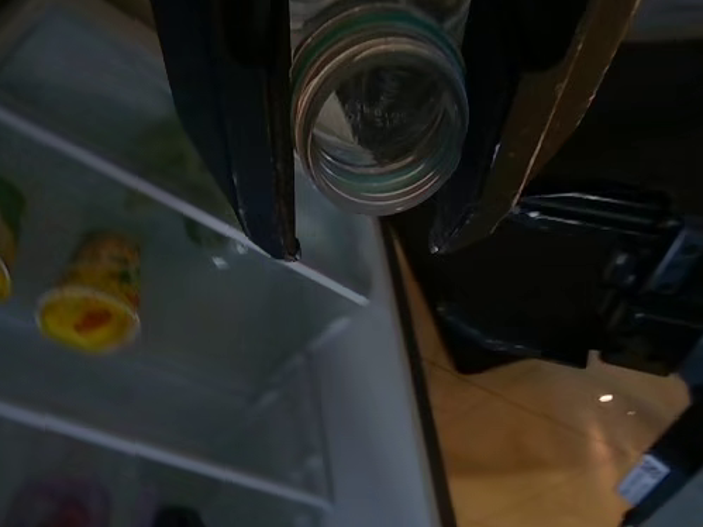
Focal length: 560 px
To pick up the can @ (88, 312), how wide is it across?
7.5 centimeters
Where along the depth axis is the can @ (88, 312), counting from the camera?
53.0 centimeters
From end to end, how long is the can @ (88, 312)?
11.6 centimeters
